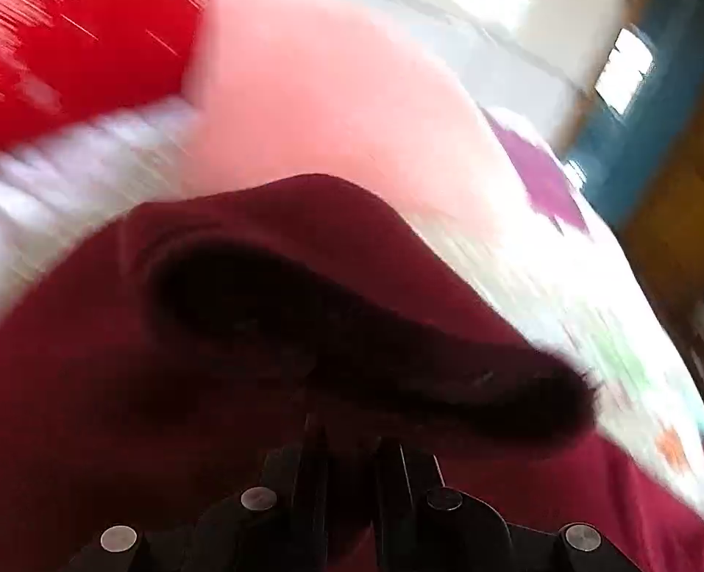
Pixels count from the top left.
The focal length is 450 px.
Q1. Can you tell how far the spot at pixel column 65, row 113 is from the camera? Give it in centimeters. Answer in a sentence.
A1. In this image, the depth of the spot at pixel column 65, row 113 is roughly 34 centimeters.

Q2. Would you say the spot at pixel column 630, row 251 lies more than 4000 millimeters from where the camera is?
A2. nope

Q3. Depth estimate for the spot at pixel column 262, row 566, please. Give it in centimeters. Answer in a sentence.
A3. Along the camera's viewing axis, the spot at pixel column 262, row 566 is 7 centimeters out.

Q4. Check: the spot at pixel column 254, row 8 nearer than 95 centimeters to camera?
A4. yep

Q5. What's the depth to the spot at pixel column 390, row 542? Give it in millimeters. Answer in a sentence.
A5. The range from the camera to the spot at pixel column 390, row 542 is 70 millimeters.

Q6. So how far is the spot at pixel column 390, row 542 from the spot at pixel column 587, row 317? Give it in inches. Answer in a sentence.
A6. A straight line from the spot at pixel column 390, row 542 to the spot at pixel column 587, row 317 would be 18 inches long.

